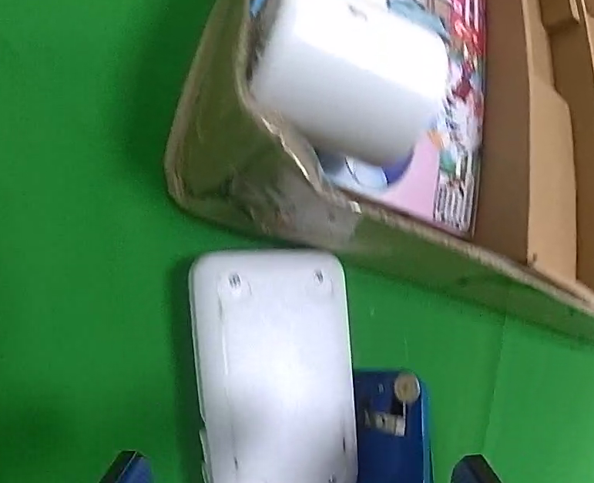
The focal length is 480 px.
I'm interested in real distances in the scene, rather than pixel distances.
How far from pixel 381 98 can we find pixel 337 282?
0.266 feet

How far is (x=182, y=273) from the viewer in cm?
19.4

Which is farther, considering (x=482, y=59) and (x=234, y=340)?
(x=482, y=59)

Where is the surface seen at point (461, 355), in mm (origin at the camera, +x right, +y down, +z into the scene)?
(94, 63, 253)

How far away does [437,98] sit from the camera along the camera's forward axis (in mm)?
144

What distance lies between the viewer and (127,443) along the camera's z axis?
174 mm

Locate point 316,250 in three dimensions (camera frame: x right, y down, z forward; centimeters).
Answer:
(0.8, 0.4, 20.3)

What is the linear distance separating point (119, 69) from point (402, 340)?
0.193 m

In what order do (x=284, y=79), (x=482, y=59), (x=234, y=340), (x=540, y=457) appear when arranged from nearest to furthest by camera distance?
1. (x=284, y=79)
2. (x=234, y=340)
3. (x=482, y=59)
4. (x=540, y=457)

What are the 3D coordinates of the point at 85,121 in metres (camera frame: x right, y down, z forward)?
(-0.092, -0.056, 0.190)

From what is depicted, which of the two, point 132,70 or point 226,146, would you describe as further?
point 132,70

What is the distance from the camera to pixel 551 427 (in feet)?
0.935

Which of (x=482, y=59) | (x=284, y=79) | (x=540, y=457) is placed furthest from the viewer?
(x=540, y=457)

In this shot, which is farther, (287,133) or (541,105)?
(541,105)

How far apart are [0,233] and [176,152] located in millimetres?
82

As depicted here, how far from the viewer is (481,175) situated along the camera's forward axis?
0.703 ft

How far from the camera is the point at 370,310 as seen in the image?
23.1cm

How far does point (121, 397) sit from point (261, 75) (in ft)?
0.444

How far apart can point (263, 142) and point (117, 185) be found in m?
0.089

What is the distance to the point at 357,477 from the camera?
0.607 ft

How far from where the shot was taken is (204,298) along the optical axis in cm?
17.6

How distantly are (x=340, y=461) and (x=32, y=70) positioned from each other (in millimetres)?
224

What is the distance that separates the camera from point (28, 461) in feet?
0.514
